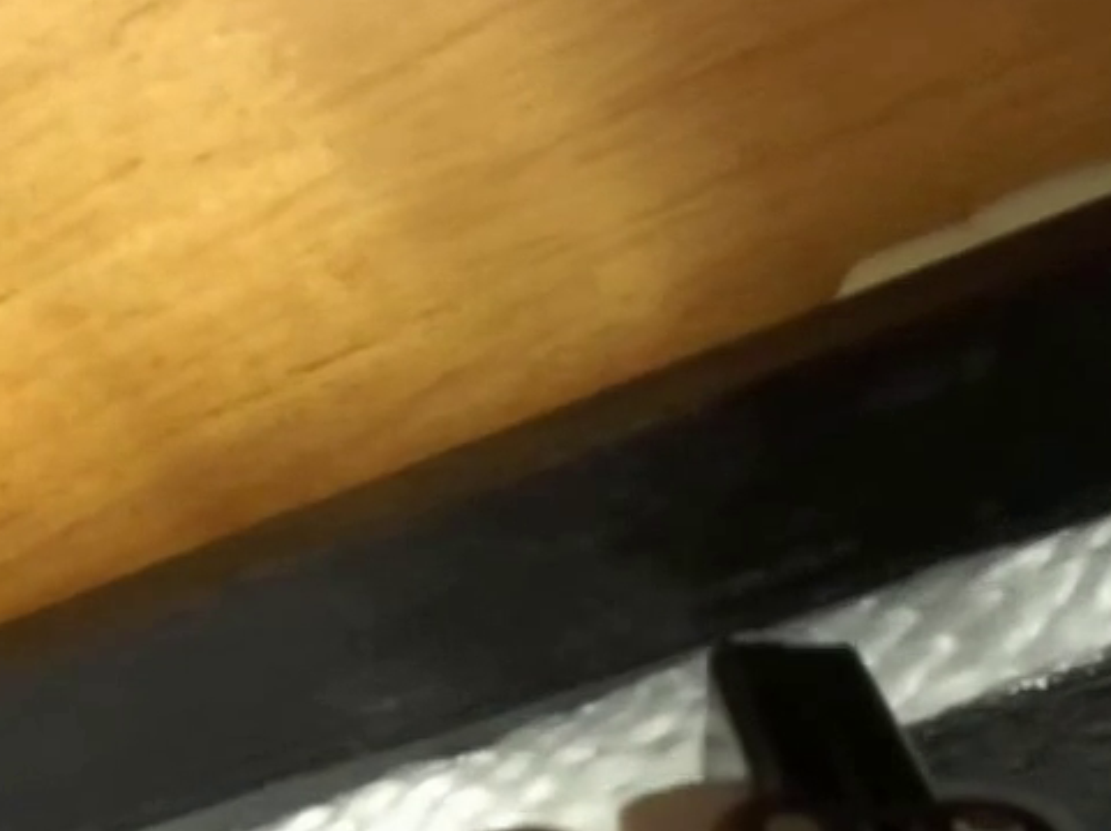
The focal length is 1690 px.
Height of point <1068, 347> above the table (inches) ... 2.2
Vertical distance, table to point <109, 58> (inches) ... 0.0
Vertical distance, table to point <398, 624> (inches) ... 2.3
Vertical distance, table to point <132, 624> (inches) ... 2.2
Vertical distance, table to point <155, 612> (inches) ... 2.2
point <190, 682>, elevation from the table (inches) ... 2.3
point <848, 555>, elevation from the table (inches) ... 2.2
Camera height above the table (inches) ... 8.3
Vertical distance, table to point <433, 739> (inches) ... 2.3
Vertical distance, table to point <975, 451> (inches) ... 2.2
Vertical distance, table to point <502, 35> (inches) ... 0.0
